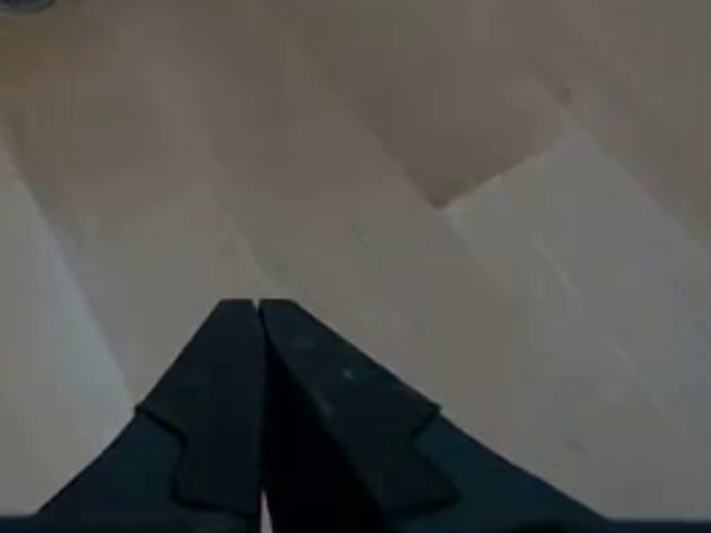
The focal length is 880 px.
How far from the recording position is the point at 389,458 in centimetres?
6.9

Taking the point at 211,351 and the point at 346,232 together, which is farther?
the point at 346,232

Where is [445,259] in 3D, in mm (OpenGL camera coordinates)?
(21, 2, -223)

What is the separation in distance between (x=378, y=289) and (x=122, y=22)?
0.116 meters

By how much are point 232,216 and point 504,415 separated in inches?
3.19

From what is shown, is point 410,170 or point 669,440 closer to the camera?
point 669,440

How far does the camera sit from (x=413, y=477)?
2.63 inches

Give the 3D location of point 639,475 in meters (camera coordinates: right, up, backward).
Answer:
(0.057, -0.043, -0.202)

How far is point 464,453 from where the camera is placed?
0.071 metres

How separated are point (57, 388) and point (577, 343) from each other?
12.2 cm

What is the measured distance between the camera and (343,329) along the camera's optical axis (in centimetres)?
21.5

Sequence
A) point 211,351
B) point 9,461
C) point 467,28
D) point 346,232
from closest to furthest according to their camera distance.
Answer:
point 211,351, point 9,461, point 346,232, point 467,28

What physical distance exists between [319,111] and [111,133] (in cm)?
5.9

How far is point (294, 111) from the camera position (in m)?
0.242

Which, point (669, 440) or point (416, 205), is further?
point (416, 205)

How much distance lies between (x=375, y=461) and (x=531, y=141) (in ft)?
0.593

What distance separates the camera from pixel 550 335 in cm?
21.5

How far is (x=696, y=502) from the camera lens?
20.0 centimetres

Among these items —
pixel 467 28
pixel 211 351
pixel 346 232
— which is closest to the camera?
pixel 211 351

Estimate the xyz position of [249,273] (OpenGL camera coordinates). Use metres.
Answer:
(-0.027, -0.002, -0.222)

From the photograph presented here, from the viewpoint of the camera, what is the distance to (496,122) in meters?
0.240

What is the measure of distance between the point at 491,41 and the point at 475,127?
0.029 m

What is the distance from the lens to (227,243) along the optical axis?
225 mm
